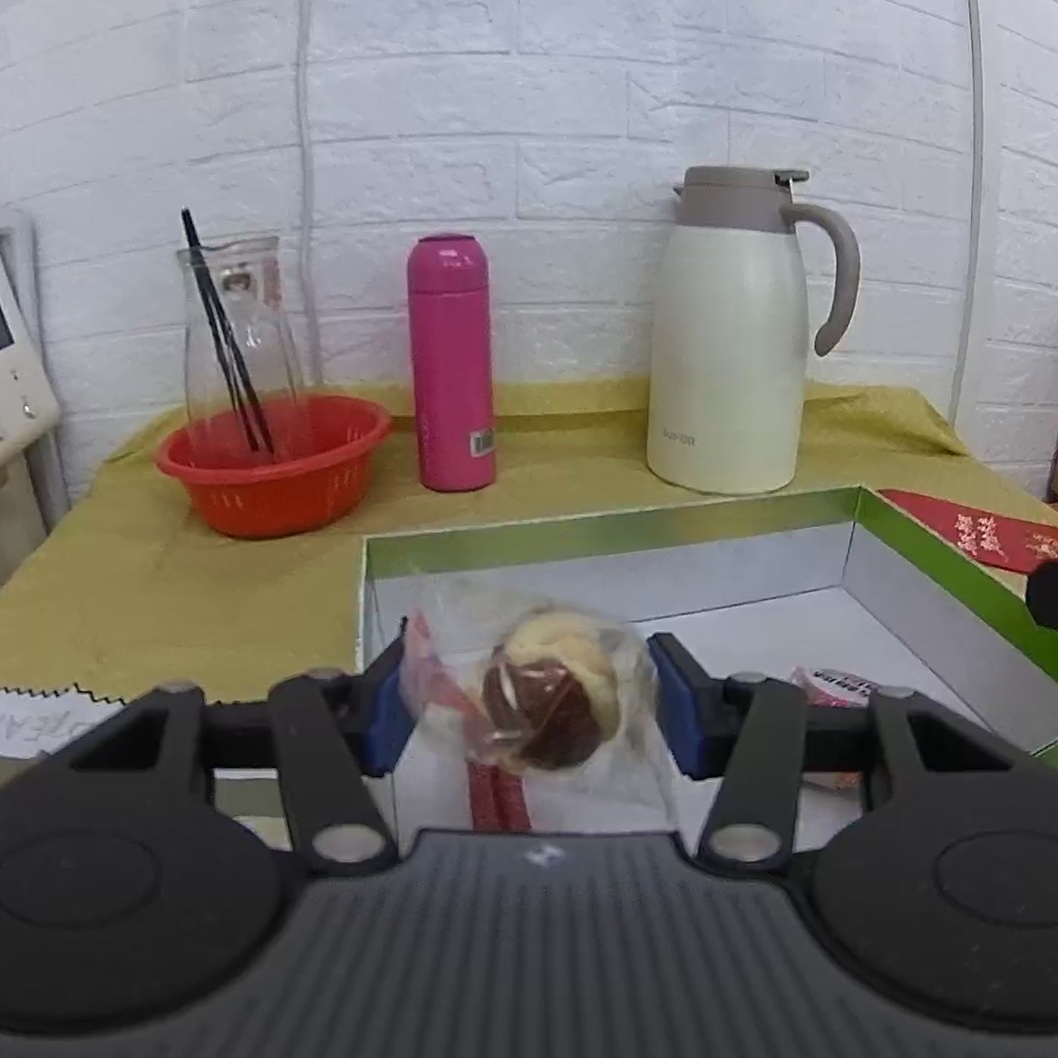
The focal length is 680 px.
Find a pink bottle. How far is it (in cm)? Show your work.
Location: (453, 365)
Endpoints: (445, 232), (457, 492)
Size in the image = sqrt((457 - 445)^2 + (492 - 232)^2) = 260 px
Real size ≈ 20.3 cm
Distance = focal length * real size / size in the image = 680 * 20.3 / 260 = 53.1 cm
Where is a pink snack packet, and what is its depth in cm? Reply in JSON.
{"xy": [834, 684], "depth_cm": 24.9}
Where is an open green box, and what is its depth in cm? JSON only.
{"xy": [975, 578], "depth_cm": 27.8}
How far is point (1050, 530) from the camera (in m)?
0.44
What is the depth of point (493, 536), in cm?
32.0
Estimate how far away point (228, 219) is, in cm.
51.2
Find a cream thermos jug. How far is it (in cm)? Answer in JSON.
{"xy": [739, 334], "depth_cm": 49.0}
